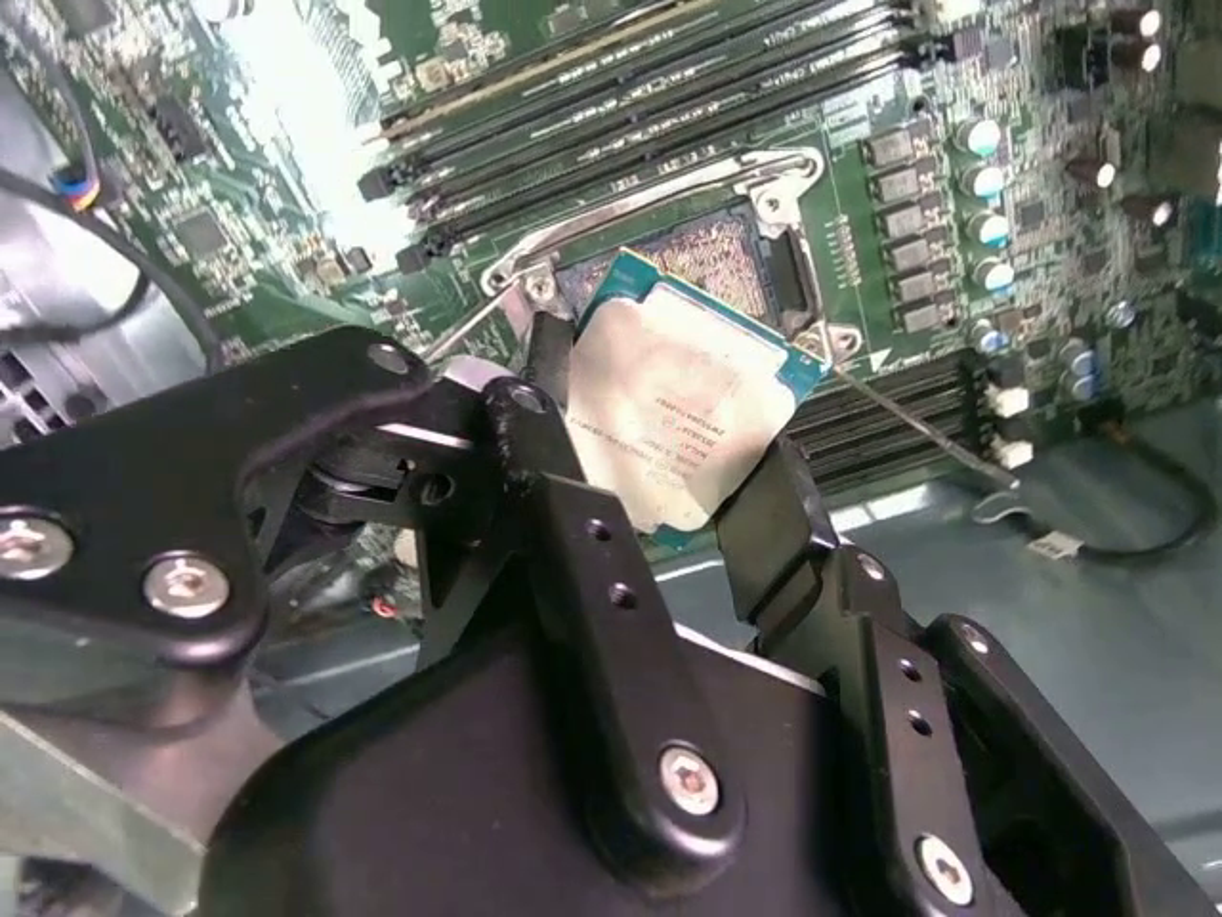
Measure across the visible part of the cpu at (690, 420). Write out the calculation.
Real size ≈ 4.2 cm
Edges: (571, 354), (758, 458)
Apparent size = √((758 - 571)² + (458 - 354)²) = 214 px
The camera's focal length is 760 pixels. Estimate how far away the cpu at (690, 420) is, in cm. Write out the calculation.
Depth = focal length · real size / apparent size = 760 · 4.2 / 214 = 14.9 cm
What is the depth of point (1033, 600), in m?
0.22
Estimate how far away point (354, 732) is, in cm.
6.0
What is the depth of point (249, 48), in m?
0.19
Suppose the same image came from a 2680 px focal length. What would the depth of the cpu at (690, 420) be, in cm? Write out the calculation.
Depth = focal length · real size / apparent size = 2680 · 4.2 / 214 = 52.6 cm
